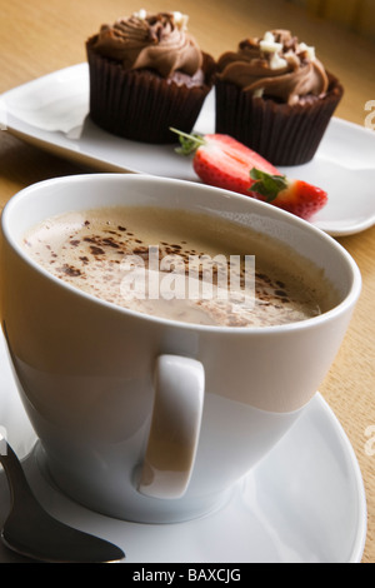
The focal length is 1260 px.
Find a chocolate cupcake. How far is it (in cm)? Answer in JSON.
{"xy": [275, 98], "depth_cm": 60.7}
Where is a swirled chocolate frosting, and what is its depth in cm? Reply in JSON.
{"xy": [151, 43], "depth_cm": 58.7}
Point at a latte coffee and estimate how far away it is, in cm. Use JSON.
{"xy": [180, 267], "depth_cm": 37.6}
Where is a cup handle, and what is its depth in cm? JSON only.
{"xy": [173, 427], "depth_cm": 32.3}
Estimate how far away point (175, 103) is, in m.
0.584
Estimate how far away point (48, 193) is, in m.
0.366
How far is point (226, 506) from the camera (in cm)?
35.9
